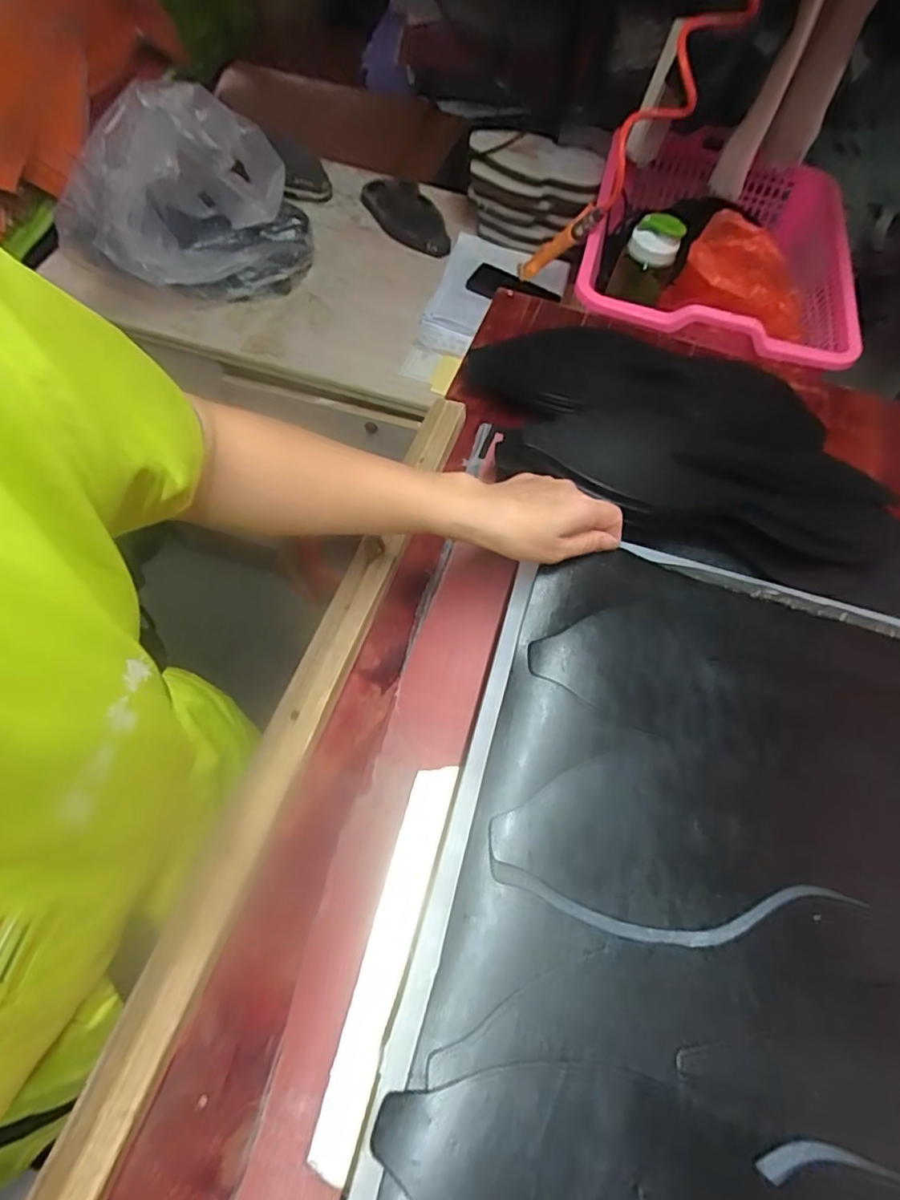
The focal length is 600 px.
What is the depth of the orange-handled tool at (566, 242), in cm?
90.6
